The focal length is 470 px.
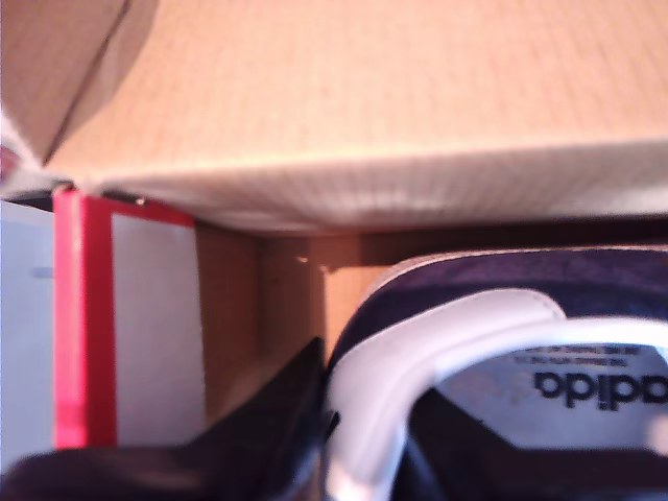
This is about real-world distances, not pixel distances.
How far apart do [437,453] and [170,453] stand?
0.040 m

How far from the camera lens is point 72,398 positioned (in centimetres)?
7.9

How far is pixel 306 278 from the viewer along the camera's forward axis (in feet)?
0.586

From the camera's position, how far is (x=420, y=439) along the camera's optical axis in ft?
0.269

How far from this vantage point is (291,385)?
10.0cm

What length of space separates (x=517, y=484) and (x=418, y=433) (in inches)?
1.27

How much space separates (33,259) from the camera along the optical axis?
1.300 feet

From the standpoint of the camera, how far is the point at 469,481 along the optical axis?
6.0 centimetres

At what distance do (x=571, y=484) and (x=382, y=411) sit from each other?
36 mm

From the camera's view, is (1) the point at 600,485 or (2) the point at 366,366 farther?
(2) the point at 366,366

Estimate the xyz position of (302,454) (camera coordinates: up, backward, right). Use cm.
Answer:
(-4.2, -9.7, -0.8)

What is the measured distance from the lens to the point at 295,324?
179mm

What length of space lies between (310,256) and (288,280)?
12mm

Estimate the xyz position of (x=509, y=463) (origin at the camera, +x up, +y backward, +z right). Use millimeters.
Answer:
(-25, -55, 20)

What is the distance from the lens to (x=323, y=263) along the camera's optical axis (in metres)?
0.179

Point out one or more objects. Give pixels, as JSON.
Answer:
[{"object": "shoe", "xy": [491, 346]}]
